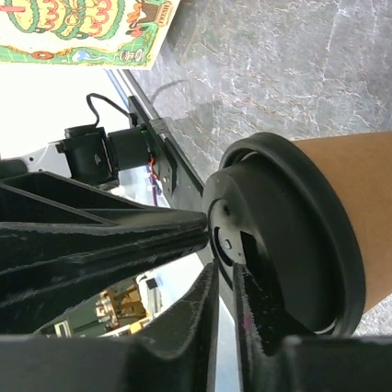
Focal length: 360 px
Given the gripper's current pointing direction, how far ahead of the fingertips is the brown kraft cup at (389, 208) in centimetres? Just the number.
0.6
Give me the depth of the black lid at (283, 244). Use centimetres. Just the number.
11.3
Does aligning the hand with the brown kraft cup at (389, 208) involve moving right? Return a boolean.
true
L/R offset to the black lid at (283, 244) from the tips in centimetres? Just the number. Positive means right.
1.8
